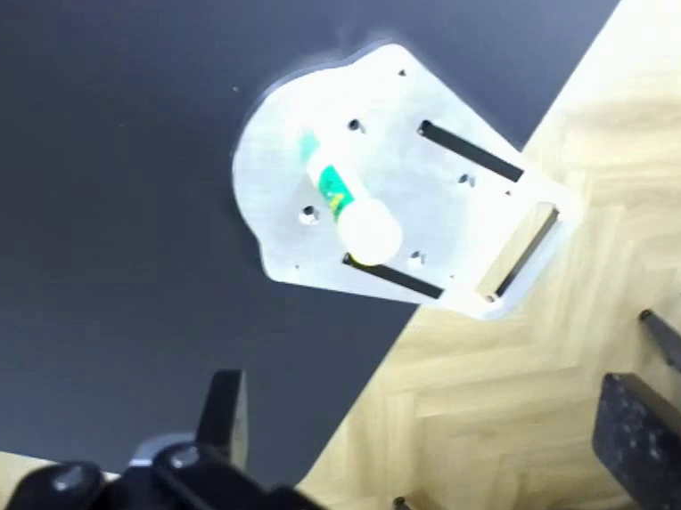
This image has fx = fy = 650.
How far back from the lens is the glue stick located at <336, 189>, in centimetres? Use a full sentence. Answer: The glue stick located at <336, 189> is at a depth of 41.8 cm.
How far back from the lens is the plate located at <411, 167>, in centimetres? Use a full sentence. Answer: The plate located at <411, 167> is at a depth of 48.3 cm.
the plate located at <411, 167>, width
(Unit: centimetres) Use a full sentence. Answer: The estimated width of the plate located at <411, 167> is 17.6 cm.
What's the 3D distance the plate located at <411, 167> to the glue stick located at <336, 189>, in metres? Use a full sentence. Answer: The estimated distance from the glue stick located at <336, 189> to the plate located at <411, 167> is 0.093 m.
